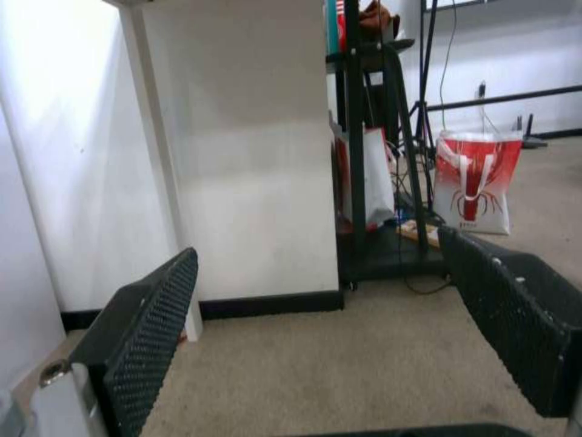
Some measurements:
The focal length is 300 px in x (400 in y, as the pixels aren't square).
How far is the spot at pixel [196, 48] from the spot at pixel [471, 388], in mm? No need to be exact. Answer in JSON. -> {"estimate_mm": 898}
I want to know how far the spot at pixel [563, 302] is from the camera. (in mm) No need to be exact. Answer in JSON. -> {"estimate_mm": 75}
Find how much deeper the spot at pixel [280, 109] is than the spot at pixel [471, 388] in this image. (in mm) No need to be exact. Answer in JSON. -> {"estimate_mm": 164}
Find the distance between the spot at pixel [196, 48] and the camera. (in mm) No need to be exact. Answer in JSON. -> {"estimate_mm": 774}
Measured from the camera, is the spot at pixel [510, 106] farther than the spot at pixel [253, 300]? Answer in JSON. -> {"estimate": true}
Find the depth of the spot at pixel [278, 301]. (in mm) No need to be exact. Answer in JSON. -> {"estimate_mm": 934}
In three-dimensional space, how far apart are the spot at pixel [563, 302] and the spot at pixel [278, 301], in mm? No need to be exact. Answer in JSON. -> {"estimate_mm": 883}
